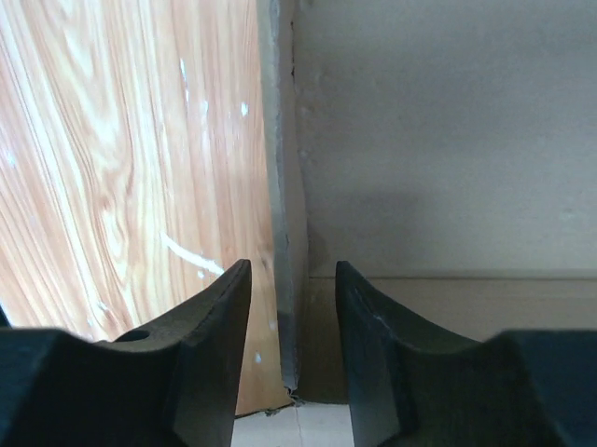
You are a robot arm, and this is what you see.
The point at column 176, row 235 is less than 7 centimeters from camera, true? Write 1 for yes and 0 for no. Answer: 0
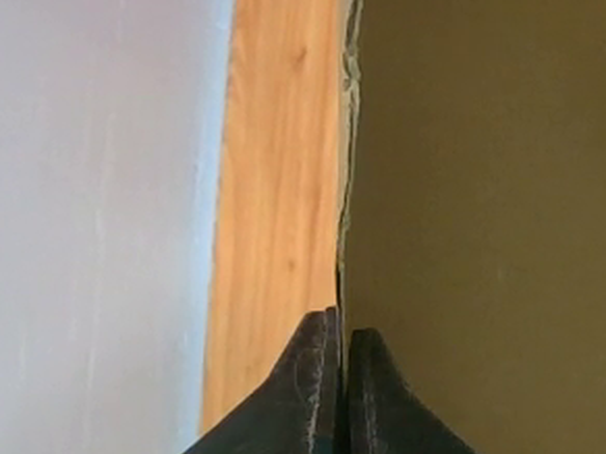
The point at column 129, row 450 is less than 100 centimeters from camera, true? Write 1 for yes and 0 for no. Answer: 1
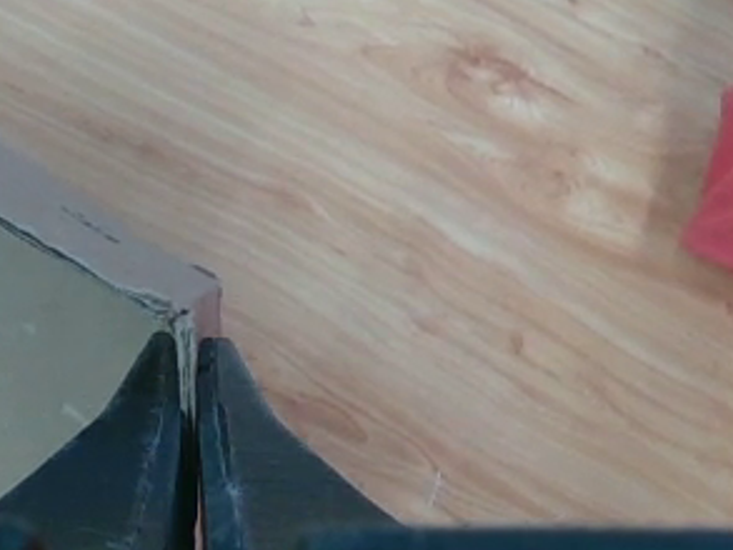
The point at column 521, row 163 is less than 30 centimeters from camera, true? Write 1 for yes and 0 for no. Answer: 0
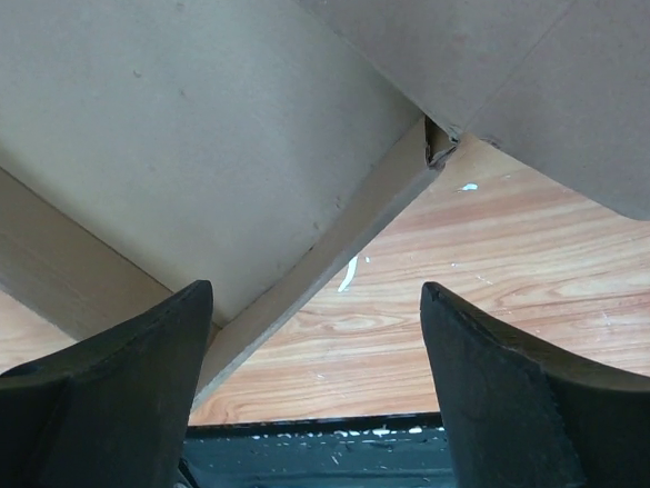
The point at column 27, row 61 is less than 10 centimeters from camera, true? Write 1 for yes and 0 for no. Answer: 0
